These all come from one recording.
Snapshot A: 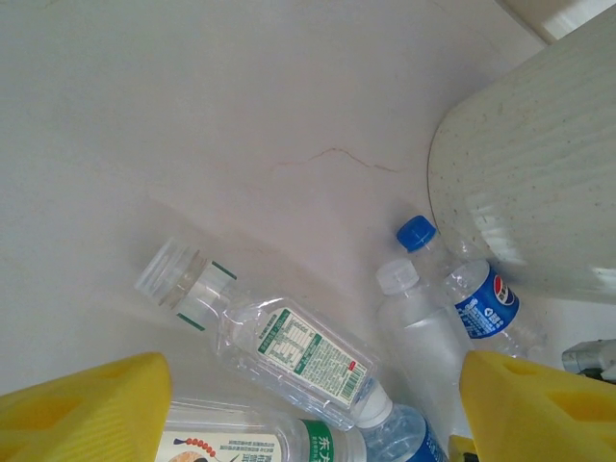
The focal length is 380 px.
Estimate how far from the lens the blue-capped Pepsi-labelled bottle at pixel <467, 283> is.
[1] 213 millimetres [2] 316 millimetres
2
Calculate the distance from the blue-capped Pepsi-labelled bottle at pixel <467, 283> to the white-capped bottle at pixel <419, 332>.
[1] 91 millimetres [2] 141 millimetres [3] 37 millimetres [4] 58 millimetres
4
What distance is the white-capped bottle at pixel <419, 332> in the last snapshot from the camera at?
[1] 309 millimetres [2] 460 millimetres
1
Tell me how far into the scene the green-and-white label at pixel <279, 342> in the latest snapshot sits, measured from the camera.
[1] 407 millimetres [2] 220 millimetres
2
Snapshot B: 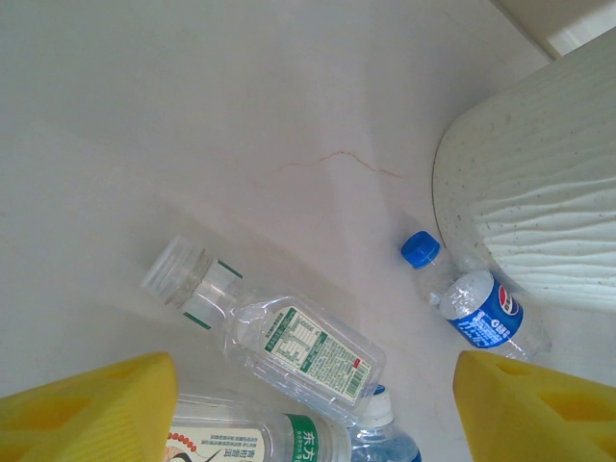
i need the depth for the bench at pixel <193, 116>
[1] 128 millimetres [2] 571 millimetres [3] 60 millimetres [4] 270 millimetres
4
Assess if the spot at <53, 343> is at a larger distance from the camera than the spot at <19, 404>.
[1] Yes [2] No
1
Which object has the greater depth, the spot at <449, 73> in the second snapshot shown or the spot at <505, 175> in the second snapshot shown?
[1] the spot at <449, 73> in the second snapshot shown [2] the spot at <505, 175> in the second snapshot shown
1
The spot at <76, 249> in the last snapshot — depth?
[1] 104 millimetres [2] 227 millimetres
2
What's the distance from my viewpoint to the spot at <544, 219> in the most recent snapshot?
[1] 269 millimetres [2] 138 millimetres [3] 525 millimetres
1
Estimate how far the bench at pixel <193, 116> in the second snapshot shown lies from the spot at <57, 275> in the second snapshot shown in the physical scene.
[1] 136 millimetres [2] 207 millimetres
1
